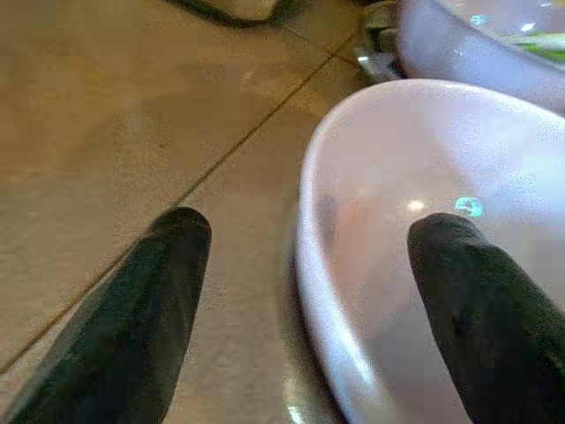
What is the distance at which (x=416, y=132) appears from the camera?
0.138 m

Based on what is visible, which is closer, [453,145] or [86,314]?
[86,314]

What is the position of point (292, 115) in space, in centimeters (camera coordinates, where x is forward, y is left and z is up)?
(20.5, -0.5, 5.5)

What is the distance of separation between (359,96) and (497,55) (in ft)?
0.340

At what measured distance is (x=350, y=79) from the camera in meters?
0.241

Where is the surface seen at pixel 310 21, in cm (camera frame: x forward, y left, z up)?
(27.4, -2.0, 14.7)

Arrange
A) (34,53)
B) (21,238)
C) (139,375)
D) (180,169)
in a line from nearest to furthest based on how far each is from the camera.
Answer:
(139,375), (21,238), (180,169), (34,53)

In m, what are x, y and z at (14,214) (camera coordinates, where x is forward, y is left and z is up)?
(0.131, 0.100, -0.001)

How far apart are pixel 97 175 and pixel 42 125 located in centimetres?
3.8

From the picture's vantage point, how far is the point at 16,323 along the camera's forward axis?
111 mm

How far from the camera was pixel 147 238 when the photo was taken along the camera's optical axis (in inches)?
3.20

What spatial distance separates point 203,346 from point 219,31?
8.13 inches

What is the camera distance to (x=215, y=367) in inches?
4.57

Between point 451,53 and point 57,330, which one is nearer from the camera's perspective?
point 57,330

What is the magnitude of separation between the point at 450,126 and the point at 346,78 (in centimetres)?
11.8

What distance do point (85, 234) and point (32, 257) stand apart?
0.018m

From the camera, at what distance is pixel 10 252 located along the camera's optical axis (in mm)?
122

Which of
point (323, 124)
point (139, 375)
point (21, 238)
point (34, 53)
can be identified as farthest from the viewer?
point (34, 53)

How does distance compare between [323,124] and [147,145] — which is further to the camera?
[147,145]

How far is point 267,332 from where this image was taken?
12.6 centimetres

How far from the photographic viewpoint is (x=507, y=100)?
14.1cm

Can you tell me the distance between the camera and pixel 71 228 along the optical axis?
133 mm
